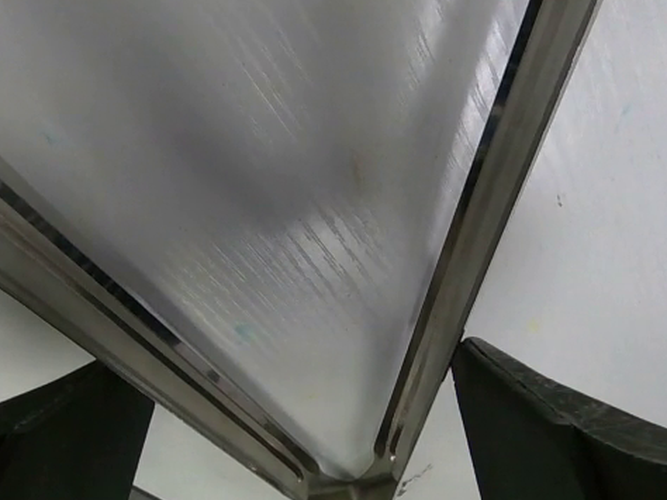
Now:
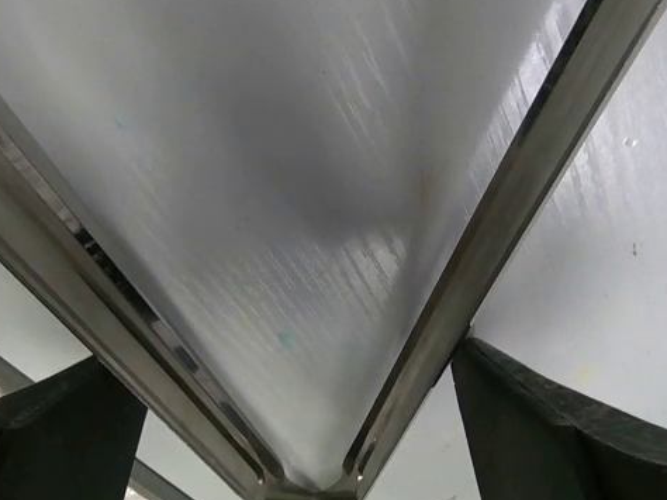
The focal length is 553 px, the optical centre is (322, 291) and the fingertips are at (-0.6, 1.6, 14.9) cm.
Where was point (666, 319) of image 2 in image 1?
[598, 264]
